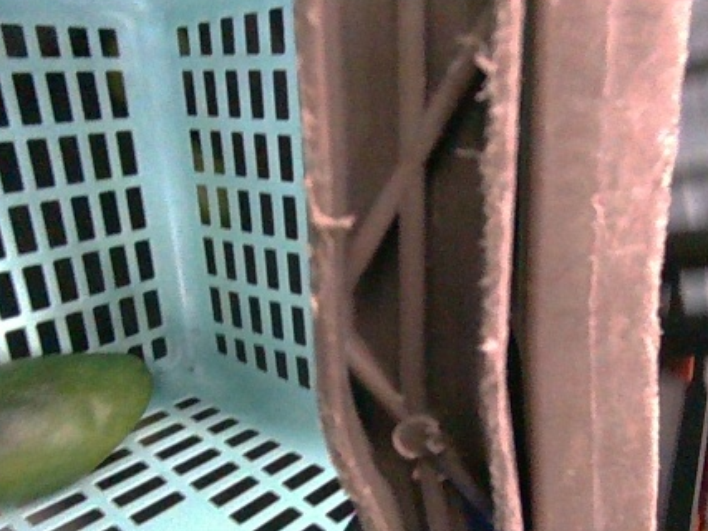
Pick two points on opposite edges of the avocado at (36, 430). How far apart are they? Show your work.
Actual size ≈ 6.1 cm
Endpoints: (11, 362), (59, 490)
Size in pixels = √((59 − 11)² + (490 − 362)²) = 137 px
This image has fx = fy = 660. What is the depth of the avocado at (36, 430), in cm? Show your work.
Distance = focal length × actual size ÷ size in pixels = 660 × 6.1 ÷ 137 = 29.4 cm
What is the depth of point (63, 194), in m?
0.305
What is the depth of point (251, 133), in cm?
30.6
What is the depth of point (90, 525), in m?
0.277
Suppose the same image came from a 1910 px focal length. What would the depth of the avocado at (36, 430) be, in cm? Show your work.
Distance = focal length × actual size ÷ size in pixels = 1910 × 6.1 ÷ 137 = 85.0 cm
